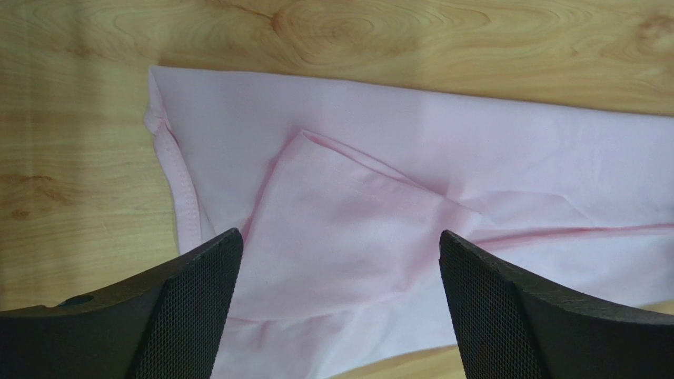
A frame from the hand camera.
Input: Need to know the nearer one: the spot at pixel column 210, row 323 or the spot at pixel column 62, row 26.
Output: The spot at pixel column 210, row 323.
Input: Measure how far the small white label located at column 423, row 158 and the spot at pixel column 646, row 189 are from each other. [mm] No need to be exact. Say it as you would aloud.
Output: Not in frame.
